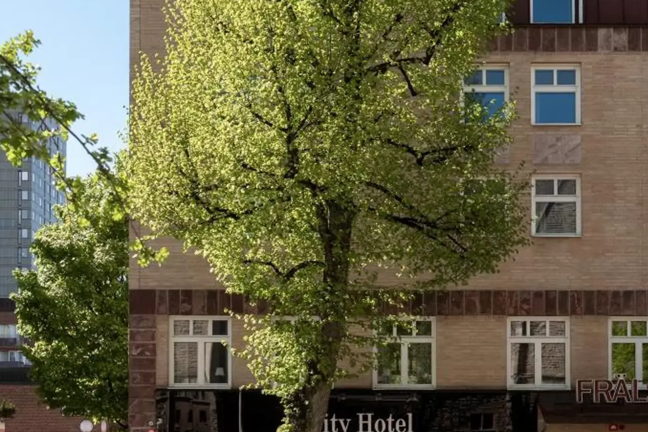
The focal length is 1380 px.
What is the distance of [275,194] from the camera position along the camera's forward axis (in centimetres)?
2492

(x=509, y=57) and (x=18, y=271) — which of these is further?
(x=18, y=271)

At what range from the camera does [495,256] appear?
25912 mm

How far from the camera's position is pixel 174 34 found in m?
28.8

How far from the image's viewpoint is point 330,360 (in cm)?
2595

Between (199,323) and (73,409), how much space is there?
56.0 ft

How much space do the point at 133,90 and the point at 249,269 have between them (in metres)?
7.80

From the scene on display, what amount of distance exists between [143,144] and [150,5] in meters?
7.11

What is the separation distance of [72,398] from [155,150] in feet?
76.3

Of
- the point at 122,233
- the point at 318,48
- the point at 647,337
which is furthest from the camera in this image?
the point at 122,233

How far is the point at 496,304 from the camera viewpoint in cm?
3183

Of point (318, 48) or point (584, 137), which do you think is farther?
point (584, 137)

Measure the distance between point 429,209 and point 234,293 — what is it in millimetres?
5257

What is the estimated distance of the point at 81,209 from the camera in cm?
905

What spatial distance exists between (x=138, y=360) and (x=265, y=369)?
6.40m

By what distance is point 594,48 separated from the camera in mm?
32269

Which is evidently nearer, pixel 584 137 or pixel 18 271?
pixel 584 137

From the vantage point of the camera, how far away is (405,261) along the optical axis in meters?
26.4

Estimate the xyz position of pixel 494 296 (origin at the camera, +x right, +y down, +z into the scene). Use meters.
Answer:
(3.96, 1.87, 31.83)

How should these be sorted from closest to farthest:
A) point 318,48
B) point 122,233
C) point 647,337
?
point 318,48 < point 647,337 < point 122,233

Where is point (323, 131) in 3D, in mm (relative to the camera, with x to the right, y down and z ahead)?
(-10, -1470, 24202)

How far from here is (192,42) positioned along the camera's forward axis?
27323 mm

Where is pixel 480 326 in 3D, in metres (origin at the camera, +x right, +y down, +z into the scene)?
(3.63, 2.57, 31.88)
